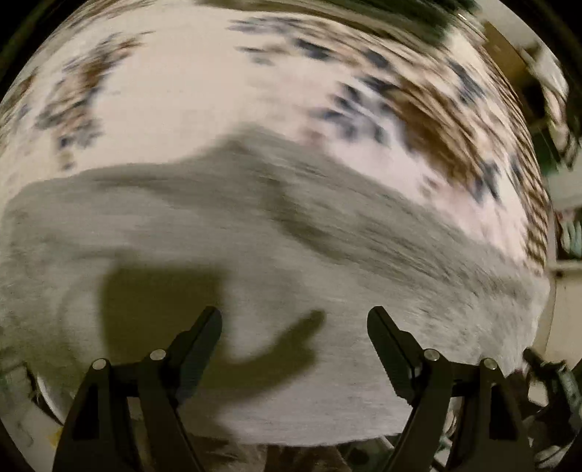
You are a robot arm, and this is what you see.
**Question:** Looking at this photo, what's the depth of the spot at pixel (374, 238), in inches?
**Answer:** 7.0in

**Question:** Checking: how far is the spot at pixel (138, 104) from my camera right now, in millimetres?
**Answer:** 160mm

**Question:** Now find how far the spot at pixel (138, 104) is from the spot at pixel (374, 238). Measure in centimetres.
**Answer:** 26.0cm

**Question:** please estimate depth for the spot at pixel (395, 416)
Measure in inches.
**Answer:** 6.5in

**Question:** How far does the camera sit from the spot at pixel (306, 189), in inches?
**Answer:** 6.9in

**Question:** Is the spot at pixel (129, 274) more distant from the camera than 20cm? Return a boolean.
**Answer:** False

